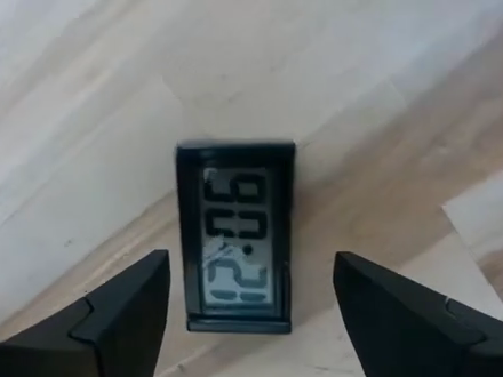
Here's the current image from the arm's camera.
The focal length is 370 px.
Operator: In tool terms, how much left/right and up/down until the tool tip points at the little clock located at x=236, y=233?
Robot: left by 0.004 m, then up by 0.005 m
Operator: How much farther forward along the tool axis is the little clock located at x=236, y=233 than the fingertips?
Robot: 0.017 m
